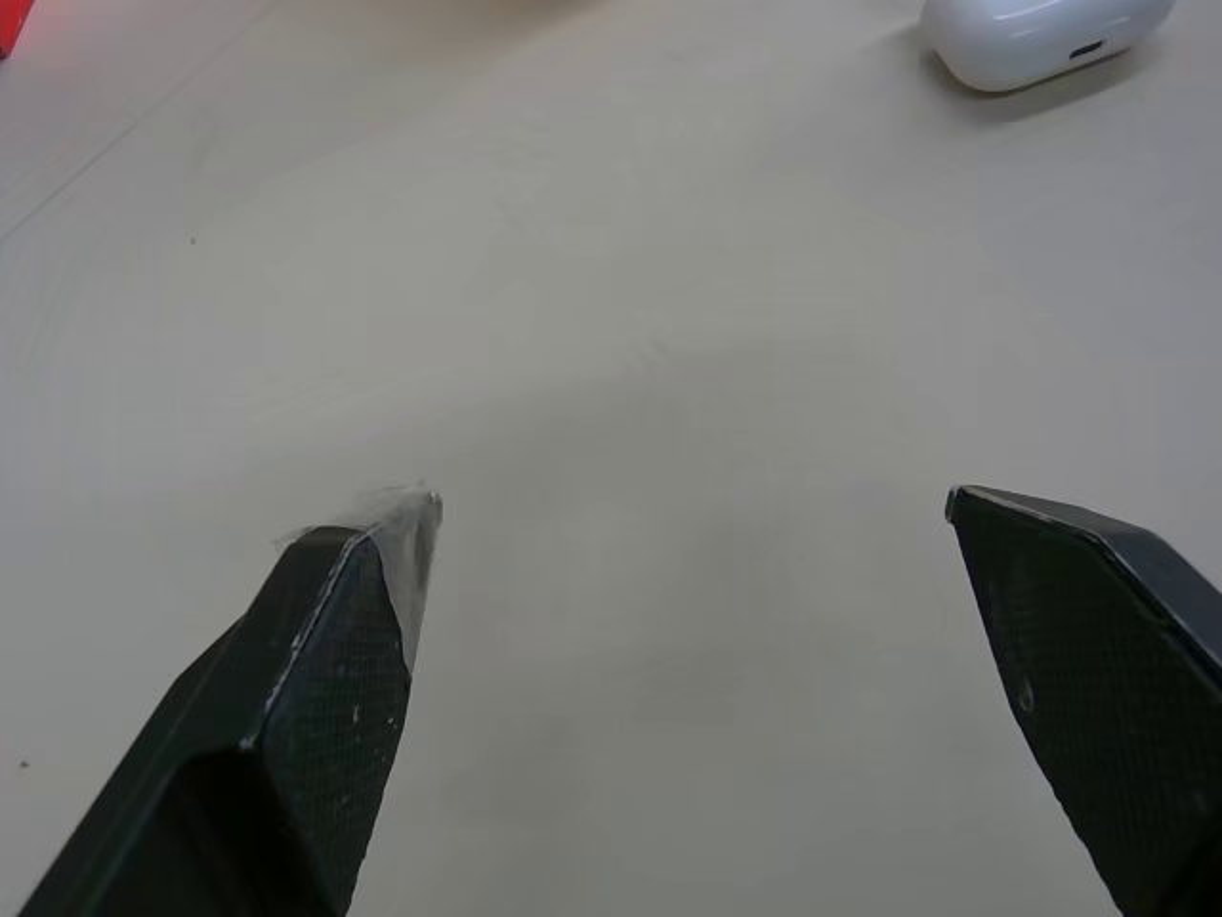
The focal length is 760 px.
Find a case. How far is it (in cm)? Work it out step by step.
Pixel: (1047, 33)
Edges: (927, 46), (1135, 46)
Size in the image = 1135 - 927 = 208 px
True size ≈ 4.8 cm
Distance = focal length · true size / size in the image = 760 · 4.8 / 208 = 17.5 cm
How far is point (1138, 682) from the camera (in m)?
0.065
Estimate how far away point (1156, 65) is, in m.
0.184
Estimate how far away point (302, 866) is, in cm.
6.2
